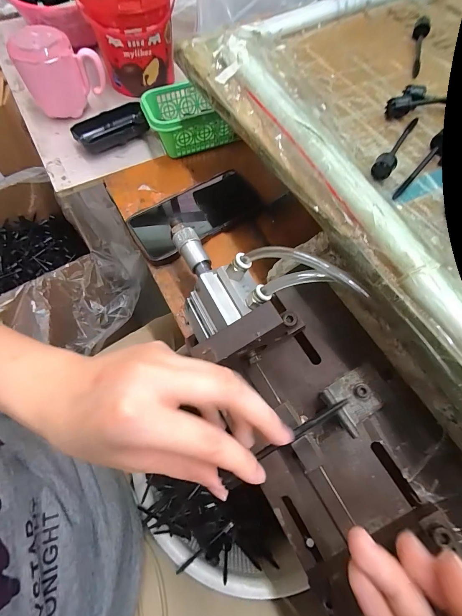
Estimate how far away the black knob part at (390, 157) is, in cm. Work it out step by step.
Edge pixels: (418, 118), (372, 177)
True span: about 6.0 cm
Span in the image = sqrt((418 - 372)^2 + (177 - 118)^2) = 75 px
Focal length: about 300 px
Distance = focal length * true span / span in the image = 300 * 6.0 / 75 = 24.0 cm
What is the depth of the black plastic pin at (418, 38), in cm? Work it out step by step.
Edge pixels: (428, 17), (412, 78)
True span: about 6.3 cm
Span in the image = sqrt((428 - 412)^2 + (78 - 17)^2) = 63 px
Distance = focal length * true span / span in the image = 300 * 6.3 / 63 = 30.0 cm
